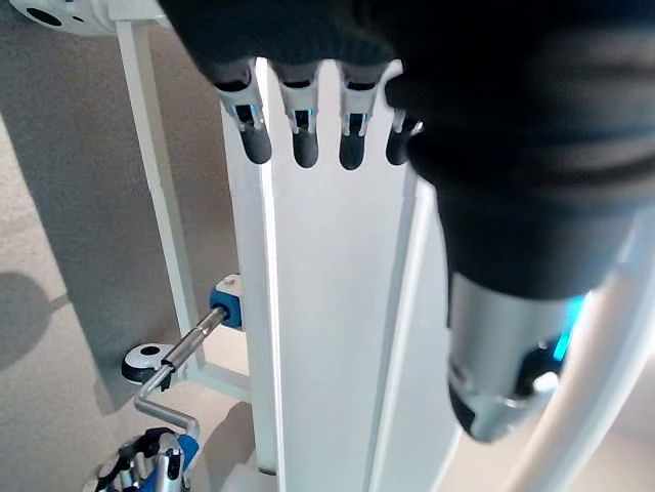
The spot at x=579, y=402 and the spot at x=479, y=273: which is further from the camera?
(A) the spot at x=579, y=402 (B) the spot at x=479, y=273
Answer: (A) the spot at x=579, y=402
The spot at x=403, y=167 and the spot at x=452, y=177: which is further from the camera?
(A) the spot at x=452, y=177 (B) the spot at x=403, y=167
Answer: (B) the spot at x=403, y=167
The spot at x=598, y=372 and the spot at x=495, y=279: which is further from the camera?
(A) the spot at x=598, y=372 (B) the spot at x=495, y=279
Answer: (A) the spot at x=598, y=372
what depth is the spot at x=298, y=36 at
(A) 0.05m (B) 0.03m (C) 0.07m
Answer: (C) 0.07m
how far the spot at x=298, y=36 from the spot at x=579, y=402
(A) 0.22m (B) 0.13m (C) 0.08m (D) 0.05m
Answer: (A) 0.22m
